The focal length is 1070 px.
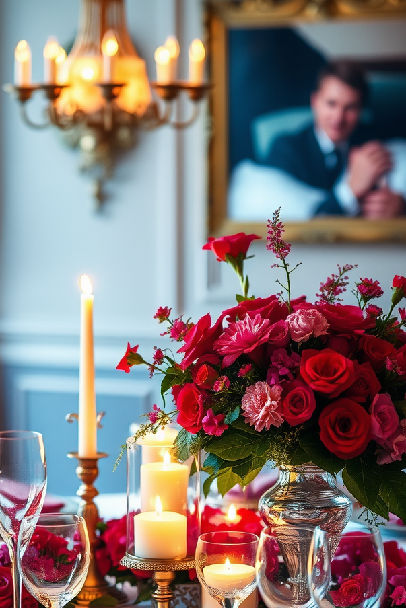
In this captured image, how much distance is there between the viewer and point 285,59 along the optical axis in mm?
3821

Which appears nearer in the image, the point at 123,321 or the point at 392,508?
the point at 392,508

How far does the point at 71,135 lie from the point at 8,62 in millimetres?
413

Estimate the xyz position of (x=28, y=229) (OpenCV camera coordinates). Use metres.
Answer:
(-0.68, -0.29, 4.20)

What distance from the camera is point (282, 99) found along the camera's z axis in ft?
12.6

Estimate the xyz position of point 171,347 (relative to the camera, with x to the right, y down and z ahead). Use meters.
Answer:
(-0.11, 0.15, 3.79)

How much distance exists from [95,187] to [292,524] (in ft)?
9.56

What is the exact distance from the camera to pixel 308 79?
3.80 meters

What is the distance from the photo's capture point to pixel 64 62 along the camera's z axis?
142 inches

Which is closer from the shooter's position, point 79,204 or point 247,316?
point 247,316

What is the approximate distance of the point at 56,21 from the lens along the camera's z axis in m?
4.13

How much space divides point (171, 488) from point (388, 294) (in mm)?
2580

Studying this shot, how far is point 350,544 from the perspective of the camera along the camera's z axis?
3.72 ft

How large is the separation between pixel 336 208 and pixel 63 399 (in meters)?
1.27

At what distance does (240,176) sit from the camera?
153 inches

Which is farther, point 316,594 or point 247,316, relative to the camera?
point 247,316

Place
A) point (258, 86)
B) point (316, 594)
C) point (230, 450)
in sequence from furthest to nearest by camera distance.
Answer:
point (258, 86)
point (230, 450)
point (316, 594)

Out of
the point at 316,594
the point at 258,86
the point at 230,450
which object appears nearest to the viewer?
the point at 316,594

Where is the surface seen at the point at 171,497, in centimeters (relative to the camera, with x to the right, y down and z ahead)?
(-4, 25, 137)

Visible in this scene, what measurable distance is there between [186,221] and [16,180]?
2.38ft

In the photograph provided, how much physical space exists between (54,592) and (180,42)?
121 inches

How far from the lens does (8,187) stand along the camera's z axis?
13.9ft

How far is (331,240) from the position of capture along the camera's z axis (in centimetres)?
380
